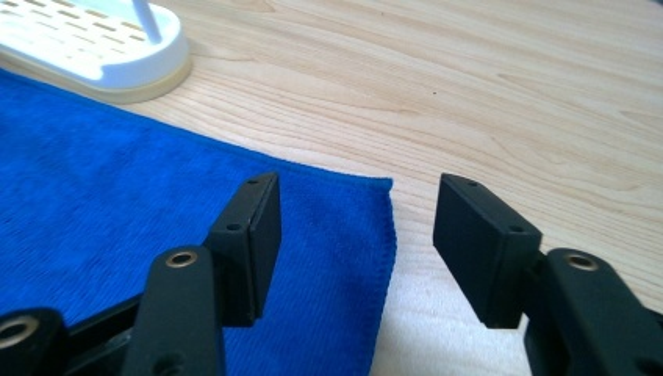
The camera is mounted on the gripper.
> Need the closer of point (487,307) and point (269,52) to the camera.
point (487,307)
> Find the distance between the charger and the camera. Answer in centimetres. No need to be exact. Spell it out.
charger not found
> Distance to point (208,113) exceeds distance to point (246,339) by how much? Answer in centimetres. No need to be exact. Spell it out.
seven centimetres
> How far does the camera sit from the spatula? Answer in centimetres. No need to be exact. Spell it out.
not visible
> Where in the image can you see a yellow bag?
can't see any yellow bag
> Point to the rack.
(94,47)
